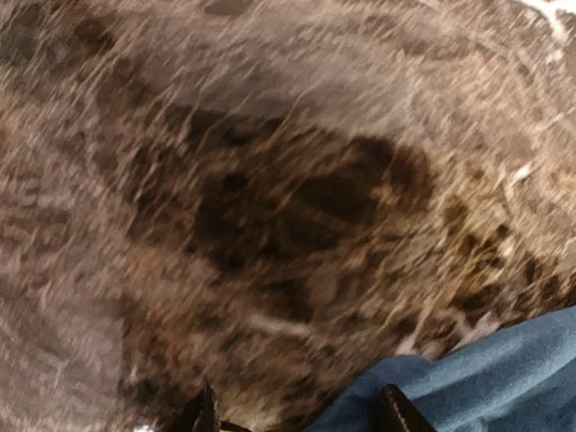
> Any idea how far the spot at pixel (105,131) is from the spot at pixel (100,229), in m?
Around 0.026 m.
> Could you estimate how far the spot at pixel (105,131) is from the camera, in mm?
Around 88 mm.
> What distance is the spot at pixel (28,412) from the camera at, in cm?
Around 8.7 cm.
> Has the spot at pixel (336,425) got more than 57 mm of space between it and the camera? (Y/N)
Y.
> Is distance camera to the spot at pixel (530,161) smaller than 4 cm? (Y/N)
N.
